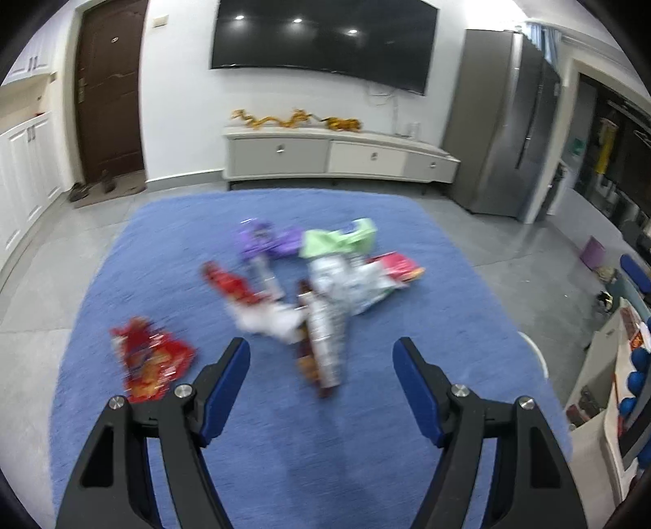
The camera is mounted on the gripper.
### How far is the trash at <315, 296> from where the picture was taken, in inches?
The camera is 9.1 in from the trash at <315, 296>.

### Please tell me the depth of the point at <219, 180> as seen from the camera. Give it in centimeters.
I'd estimate 156.5 cm.

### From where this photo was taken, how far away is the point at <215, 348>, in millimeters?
Depth: 220 mm.

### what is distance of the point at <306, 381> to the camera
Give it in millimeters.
Approximately 209 mm.

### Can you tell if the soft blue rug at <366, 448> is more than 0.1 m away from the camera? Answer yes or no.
yes

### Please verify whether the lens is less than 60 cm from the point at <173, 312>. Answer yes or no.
yes

